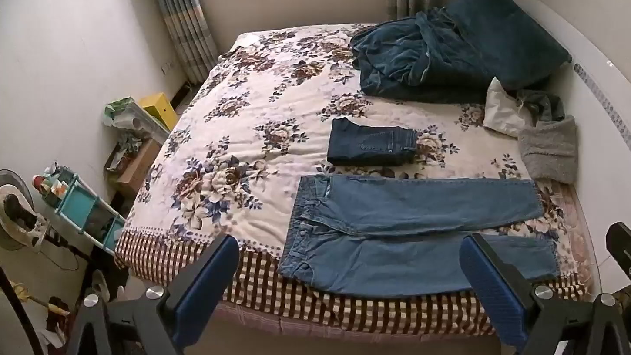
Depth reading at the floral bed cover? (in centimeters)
About 112.2 centimetres.
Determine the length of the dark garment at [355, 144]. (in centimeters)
About 31.9 centimetres.
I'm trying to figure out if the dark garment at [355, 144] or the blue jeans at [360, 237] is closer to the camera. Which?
The blue jeans.
